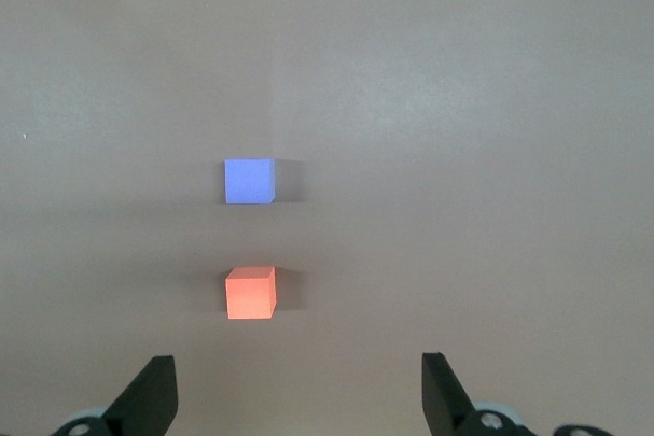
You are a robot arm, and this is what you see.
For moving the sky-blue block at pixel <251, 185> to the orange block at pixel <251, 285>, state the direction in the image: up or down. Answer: down
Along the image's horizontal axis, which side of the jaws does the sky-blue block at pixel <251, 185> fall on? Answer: left
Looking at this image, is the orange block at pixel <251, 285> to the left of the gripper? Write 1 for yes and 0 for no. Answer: 1
